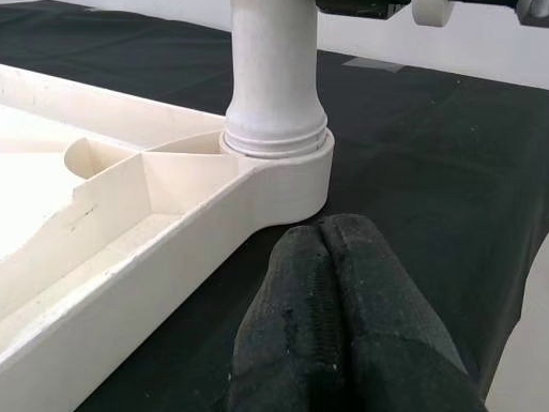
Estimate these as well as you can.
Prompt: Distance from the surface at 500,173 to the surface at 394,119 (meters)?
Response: I'd say 0.116 m.

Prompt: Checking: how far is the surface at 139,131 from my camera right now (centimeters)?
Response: Close to 28.4 cm.

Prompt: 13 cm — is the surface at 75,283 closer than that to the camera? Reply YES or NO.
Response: NO

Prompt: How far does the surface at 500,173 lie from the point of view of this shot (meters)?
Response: The surface at 500,173 sits about 0.312 m away.

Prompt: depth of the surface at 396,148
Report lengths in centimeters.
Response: 34.3 cm or so.

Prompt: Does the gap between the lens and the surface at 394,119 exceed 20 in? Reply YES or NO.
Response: NO

